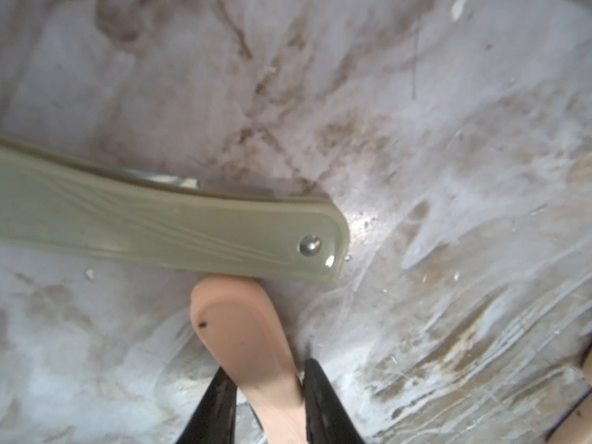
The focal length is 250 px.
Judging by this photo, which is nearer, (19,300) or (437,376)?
(19,300)

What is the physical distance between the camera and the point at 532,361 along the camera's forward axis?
0.118 metres

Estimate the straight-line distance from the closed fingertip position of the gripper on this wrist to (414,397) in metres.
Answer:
0.071

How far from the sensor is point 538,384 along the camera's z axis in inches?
5.01

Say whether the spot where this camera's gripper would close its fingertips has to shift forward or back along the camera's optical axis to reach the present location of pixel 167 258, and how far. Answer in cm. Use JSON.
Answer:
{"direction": "back", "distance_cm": 3.2}

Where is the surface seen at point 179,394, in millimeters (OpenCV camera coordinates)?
(-46, 64, 92)

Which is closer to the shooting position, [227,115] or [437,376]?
[227,115]

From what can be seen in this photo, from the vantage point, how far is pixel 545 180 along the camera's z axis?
0.079m

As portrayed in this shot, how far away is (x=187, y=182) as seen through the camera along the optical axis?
0.061 metres

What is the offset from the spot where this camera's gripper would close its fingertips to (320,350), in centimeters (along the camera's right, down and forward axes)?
(1.9, -0.8, 0.1)

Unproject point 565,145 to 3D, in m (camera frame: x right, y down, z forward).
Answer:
(0.071, -0.019, 0.075)

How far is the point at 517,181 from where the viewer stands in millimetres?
77

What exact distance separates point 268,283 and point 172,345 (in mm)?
41

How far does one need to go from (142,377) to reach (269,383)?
0.049 meters

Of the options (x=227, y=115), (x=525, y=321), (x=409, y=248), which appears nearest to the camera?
(x=227, y=115)

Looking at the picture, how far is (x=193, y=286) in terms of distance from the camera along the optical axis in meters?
0.073

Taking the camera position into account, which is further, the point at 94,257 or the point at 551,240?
the point at 551,240

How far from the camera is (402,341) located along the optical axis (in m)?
0.099

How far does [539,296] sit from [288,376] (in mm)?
96

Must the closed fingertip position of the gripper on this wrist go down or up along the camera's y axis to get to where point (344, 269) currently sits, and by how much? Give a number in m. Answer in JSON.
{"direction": "up", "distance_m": 0.039}

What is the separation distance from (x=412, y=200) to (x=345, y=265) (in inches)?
1.02

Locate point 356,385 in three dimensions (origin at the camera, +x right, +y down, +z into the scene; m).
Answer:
(0.025, 0.065, 0.107)

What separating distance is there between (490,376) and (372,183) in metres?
0.111

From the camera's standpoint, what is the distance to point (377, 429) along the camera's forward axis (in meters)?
0.124

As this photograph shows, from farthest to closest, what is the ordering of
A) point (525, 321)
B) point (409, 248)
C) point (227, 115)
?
1. point (525, 321)
2. point (409, 248)
3. point (227, 115)

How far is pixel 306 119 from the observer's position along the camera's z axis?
6.0 centimetres

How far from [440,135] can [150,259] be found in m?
0.080
